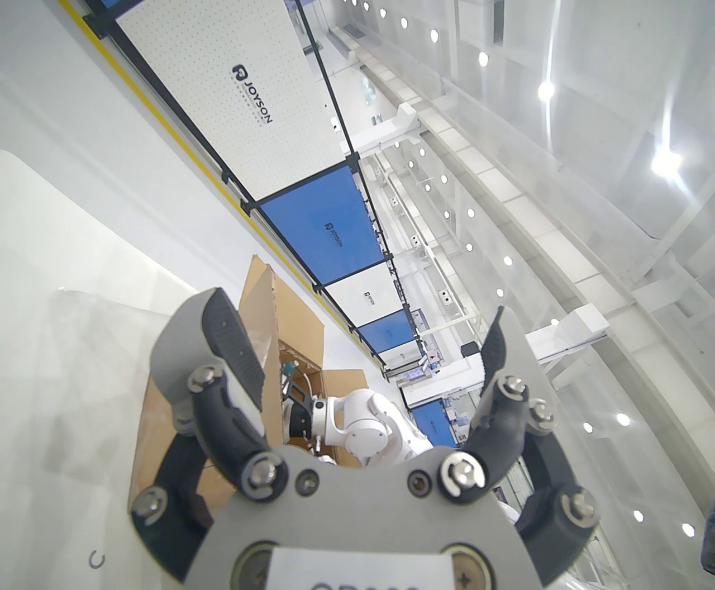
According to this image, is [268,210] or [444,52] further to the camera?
[444,52]

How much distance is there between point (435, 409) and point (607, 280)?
4.568 metres

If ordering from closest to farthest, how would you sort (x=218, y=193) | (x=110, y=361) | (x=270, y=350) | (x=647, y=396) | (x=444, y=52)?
1. (x=270, y=350)
2. (x=110, y=361)
3. (x=218, y=193)
4. (x=647, y=396)
5. (x=444, y=52)

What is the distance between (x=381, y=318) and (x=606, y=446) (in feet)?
18.865

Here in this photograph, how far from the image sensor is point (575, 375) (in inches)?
232.70

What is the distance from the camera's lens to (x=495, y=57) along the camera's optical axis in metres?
5.244

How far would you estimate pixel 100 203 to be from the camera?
3.568 feet

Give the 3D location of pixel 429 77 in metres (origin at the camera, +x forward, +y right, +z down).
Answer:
(7.035, 1.768, -5.943)

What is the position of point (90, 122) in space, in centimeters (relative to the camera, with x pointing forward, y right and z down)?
(117.5, -133.1, -83.7)

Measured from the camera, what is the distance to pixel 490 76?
18.325 ft

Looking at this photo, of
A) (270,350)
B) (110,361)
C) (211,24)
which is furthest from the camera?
(211,24)

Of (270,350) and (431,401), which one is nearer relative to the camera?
(270,350)

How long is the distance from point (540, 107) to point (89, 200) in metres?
6.820

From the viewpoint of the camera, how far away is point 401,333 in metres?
5.484

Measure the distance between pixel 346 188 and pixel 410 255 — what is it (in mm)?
5323

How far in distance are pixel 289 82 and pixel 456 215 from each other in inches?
263.34

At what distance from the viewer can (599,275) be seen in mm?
5013

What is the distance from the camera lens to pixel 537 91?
189.18 inches

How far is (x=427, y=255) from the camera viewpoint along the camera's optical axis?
25.722 ft

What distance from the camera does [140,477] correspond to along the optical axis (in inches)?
12.40

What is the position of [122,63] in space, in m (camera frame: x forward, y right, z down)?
(1.524, -1.549, -1.473)

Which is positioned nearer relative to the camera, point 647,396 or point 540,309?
point 647,396

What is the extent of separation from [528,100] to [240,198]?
592.0 cm
